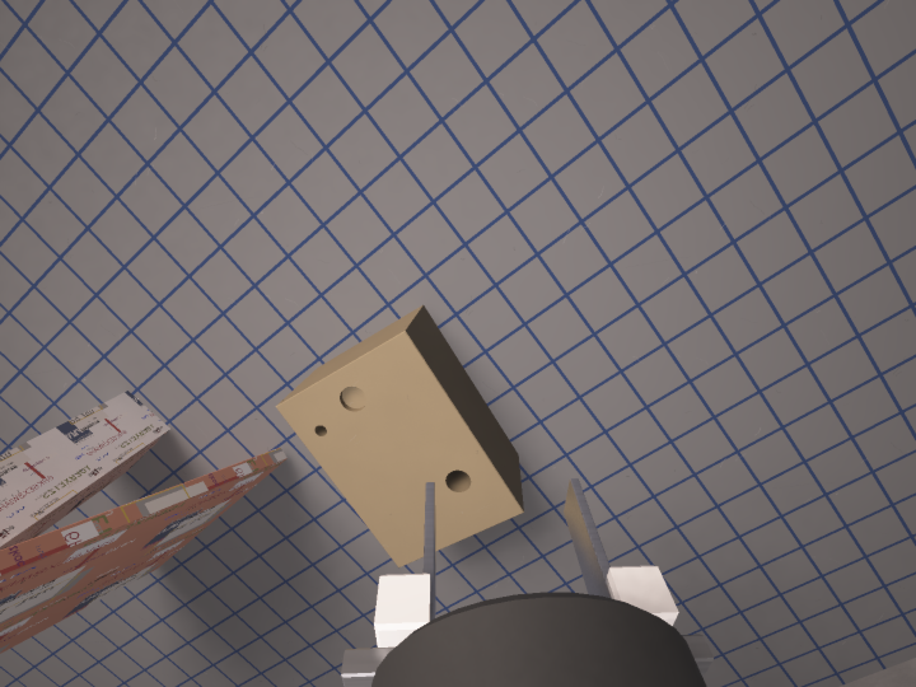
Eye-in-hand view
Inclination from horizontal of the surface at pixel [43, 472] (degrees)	90
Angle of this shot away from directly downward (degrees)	18
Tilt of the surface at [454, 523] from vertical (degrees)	90
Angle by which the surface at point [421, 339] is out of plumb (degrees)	0
